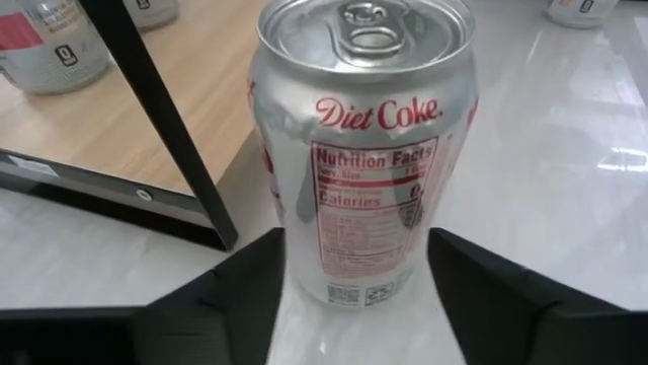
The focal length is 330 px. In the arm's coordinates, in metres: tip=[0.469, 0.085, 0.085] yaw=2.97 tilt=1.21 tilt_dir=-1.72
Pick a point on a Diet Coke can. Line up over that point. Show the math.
Diet Coke can: at (366, 152)
Where the gripper would land: (357, 243)
Error right in the picture ≈ 0.002 m
Error up in the picture ≈ -0.004 m
Picture right, in the arm's axes = (cos(yaw), sin(yaw)) = (cos(2.97), sin(2.97)) = (-0.985, 0.171)
Picture up, in the arm's axes = (-sin(yaw), cos(yaw)) = (-0.171, -0.985)
Move = error right × picture right + error up × picture up = 0.002 × (-0.985, 0.171) + (-0.004) × (-0.171, -0.985) = (-0.001, 0.004) m
Goal = tip + move = (0.469, 0.085) + (-0.001, 0.004) = (0.468, 0.089) m
Length of the move = √((-0.001)² + 0.004²) = 0.004 m
Lined up before the move (within 0.02 m)? 0.004 < 0.02, so yes
